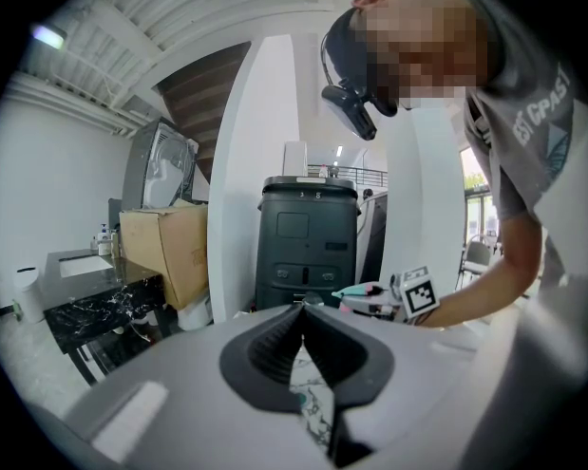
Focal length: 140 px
Taking point (257, 218) as the closer one, how much farther is point (314, 146)? Measure in millimetres.
4161

If I drew a straight line from point (228, 215) to point (225, 311), how long would it be? Measure in millimetres.
531

Which one is farther, camera-wise: point (228, 215) or point (173, 224)?
point (228, 215)

Based on this photo, what's the distance between point (314, 146) and point (173, 224)? Measure in millimetres.
6091

i need the depth for point (338, 263)
Measure in millimetres.
691

